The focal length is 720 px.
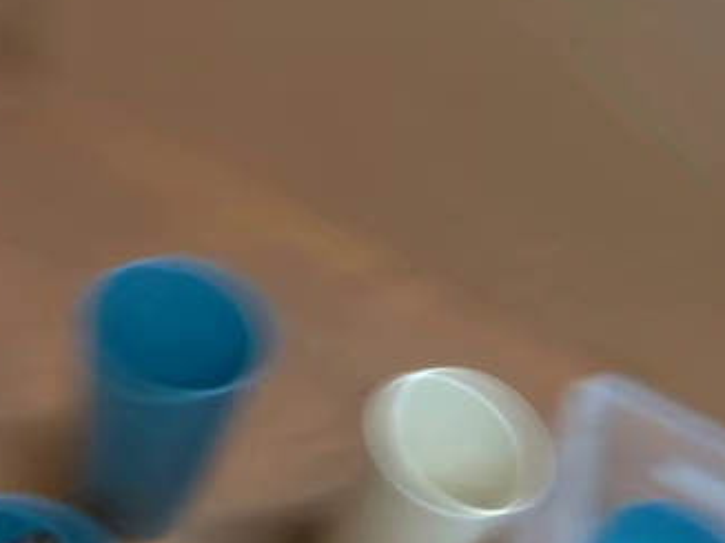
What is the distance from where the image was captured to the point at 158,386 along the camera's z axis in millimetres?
421

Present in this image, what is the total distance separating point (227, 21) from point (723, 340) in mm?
558

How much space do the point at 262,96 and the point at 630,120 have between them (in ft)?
1.108

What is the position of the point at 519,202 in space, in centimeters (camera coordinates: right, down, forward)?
(14.9, -6.4, 67.2)

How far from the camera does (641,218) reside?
25.16 inches

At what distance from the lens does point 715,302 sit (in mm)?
658

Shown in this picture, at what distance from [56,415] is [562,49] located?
467mm

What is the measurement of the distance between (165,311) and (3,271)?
228 millimetres

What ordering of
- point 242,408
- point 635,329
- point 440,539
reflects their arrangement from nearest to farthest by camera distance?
point 440,539 < point 242,408 < point 635,329

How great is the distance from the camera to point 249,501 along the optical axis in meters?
0.485

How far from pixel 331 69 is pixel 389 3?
0.082m

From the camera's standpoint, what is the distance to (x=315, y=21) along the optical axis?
0.647 m

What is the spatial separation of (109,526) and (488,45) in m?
0.459

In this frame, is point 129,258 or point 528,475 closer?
point 528,475

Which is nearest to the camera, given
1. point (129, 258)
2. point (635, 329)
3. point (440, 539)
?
point (440, 539)

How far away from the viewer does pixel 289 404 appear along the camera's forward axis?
0.557 meters

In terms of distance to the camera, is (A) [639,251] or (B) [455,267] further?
(B) [455,267]

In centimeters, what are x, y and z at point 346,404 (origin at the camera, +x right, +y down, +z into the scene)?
(-1.1, 10.7, 57.5)

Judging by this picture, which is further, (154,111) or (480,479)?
(154,111)

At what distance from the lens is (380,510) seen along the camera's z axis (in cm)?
36.6

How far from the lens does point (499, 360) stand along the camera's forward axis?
678 millimetres

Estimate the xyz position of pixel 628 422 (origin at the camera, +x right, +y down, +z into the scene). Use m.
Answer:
(0.194, 0.110, 0.503)

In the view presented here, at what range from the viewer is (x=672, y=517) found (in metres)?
0.490
